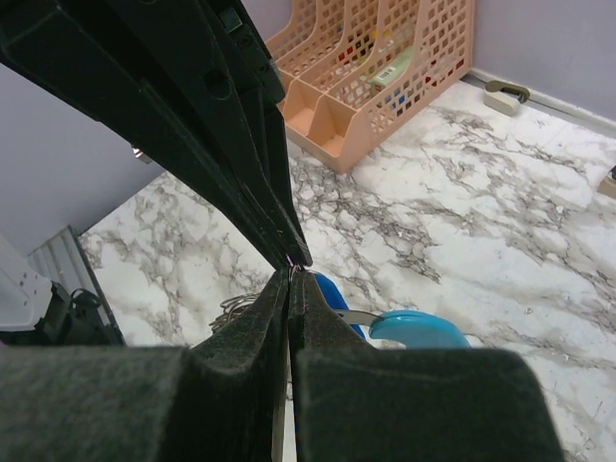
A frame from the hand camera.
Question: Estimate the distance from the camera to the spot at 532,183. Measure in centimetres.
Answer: 53.6

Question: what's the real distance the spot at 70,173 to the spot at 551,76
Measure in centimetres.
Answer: 84.1

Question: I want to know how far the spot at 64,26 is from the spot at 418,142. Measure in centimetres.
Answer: 59.9

